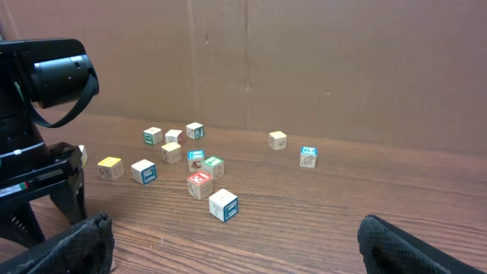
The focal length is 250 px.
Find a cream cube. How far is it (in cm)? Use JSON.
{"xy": [224, 201], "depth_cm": 35.1}
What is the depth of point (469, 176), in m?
0.454
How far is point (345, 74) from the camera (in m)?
0.536
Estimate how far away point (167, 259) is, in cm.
29.9
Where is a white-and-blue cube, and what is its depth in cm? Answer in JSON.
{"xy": [144, 170], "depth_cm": 43.2}
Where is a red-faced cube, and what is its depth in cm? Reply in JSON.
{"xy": [200, 182], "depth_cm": 39.4}
